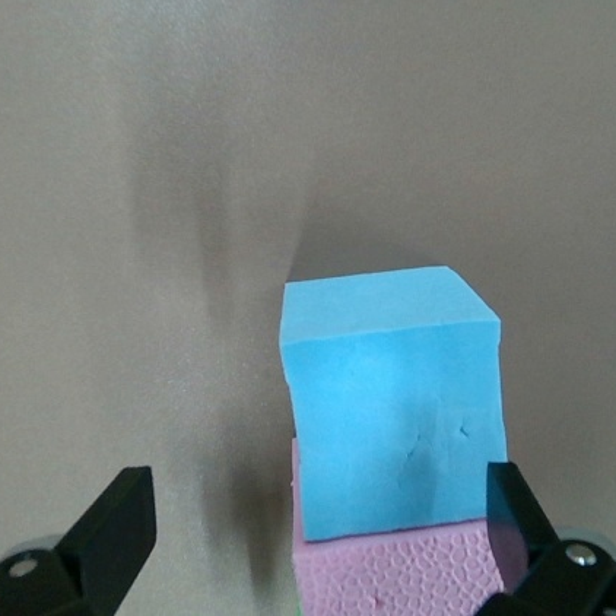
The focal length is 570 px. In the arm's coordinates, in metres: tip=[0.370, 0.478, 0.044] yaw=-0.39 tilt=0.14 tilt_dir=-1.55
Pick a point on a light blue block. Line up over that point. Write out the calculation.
Light blue block: at (391, 399)
Spot straight below the gripper: (321, 473)
Offset right in the image: about 0.019 m
Offset up in the image: about 0.030 m
Image right, in the arm's axes = (cos(yaw), sin(yaw)) = (cos(-0.39), sin(-0.39)) = (0.925, -0.380)
Image up, in the arm's axes = (-sin(yaw), cos(yaw)) = (0.380, 0.925)
Move = offset right * image right + offset up * image up = 0.019 * (0.925, -0.380) + 0.030 * (0.380, 0.925) = (0.029, 0.021) m
Goal = tip + move = (0.370, 0.478) + (0.029, 0.021) = (0.399, 0.499) m
Length of the move = sqrt(0.029^2 + 0.021^2) = 0.036 m
Already lined up (within 0.02 m)? 0.036 >= 0.02, so no
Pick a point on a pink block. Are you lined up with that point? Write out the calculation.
Pink block: at (399, 580)
Spot straight below the gripper: (321, 473)
Offset right in the image: about 0.020 m
Offset up in the image: about -0.018 m
Image right, in the arm's axes = (cos(yaw), sin(yaw)) = (cos(-0.39), sin(-0.39)) = (0.925, -0.380)
Image up, in the arm's axes = (-sin(yaw), cos(yaw)) = (0.380, 0.925)
Move = offset right * image right + offset up * image up = 0.020 * (0.925, -0.380) + (-0.018) * (0.380, 0.925) = (0.012, -0.024) m
Goal = tip + move = (0.370, 0.478) + (0.012, -0.024) = (0.382, 0.454) m
Length of the move = sqrt(0.012^2 + (-0.024)^2) = 0.027 m
Lined up (within 0.02 m)? 0.027 >= 0.02, so no
